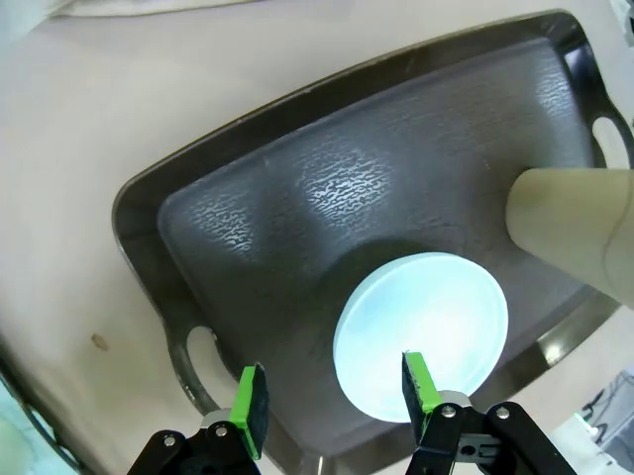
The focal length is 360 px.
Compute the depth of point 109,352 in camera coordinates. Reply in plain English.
The scene depth at point 109,352 is 0.234 m.

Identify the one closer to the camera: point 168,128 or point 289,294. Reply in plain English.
Of point 168,128 and point 289,294, the lower depth value goes to point 168,128.

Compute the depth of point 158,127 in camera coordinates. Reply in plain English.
The camera is separated from point 158,127 by 0.206 m.

